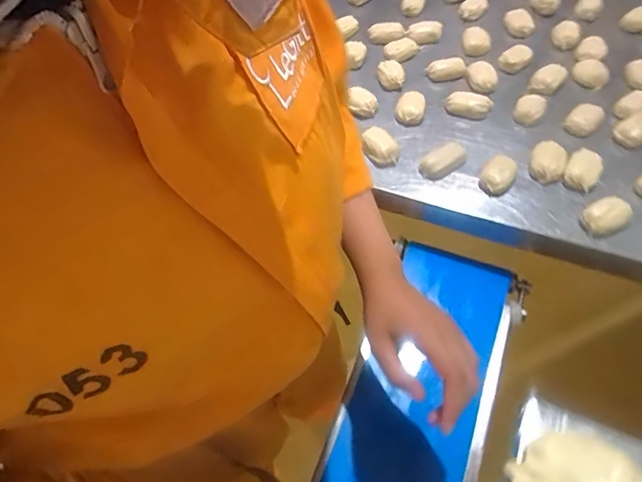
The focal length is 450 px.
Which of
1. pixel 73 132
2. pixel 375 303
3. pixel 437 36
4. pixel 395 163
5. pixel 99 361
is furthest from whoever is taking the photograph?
pixel 437 36

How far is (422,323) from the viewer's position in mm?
432

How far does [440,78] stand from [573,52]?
26.3 cm

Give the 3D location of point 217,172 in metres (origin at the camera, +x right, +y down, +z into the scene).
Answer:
(-0.050, -0.034, 0.219)

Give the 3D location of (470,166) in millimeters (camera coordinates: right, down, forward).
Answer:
(226, -113, 680)

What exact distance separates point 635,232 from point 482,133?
26.8cm

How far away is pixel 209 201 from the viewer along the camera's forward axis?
218mm

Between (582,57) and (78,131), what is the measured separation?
0.912 m

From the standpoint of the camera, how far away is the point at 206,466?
0.513 m

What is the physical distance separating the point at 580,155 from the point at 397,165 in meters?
0.255

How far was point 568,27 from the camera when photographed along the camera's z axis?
0.861 metres

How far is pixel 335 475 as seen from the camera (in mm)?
531

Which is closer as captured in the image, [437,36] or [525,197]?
[525,197]

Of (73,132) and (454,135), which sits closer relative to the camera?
(73,132)

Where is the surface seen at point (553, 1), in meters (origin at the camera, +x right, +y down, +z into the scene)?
(0.470, -0.483, 0.907)

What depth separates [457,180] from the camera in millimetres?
655

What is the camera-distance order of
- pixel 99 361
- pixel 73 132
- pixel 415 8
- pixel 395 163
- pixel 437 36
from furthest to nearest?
pixel 415 8, pixel 437 36, pixel 395 163, pixel 99 361, pixel 73 132

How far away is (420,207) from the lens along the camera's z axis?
2.107 feet

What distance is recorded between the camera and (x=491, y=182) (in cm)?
63.5

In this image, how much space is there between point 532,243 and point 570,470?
31.8cm

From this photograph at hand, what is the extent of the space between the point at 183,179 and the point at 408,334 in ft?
0.971

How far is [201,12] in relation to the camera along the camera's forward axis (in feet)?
0.619

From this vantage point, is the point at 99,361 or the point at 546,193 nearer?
the point at 99,361
